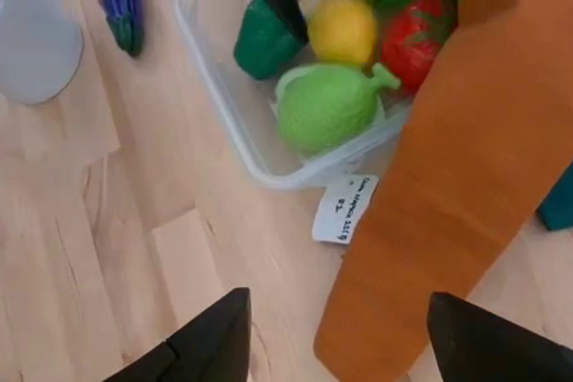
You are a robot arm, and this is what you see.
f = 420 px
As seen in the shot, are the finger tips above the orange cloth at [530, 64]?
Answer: no
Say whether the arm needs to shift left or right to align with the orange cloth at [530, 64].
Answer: right
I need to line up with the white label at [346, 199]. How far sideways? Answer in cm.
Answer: right: 2.2 cm
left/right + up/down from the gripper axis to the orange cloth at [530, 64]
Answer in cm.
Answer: right: 9.3 cm; up: 6.3 cm
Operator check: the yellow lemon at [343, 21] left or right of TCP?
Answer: right
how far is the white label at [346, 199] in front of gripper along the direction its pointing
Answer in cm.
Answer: about 16.6 cm
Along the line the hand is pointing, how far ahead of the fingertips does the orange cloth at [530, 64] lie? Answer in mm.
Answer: about 104 mm
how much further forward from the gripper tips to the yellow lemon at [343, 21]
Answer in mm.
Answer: about 189 mm
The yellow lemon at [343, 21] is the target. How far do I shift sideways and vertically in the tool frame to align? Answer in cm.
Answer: right: 1.9 cm; up: 8.9 cm
